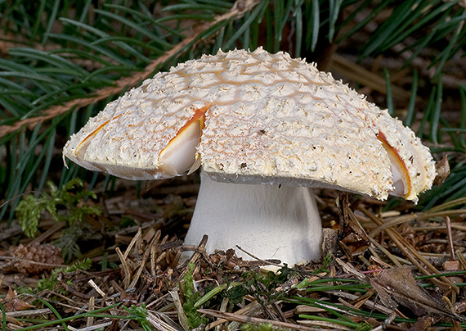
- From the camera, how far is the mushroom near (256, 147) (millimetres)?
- About 187 mm.
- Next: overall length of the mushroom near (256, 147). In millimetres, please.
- About 103 mm.
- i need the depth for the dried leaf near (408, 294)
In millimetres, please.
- About 192 mm.
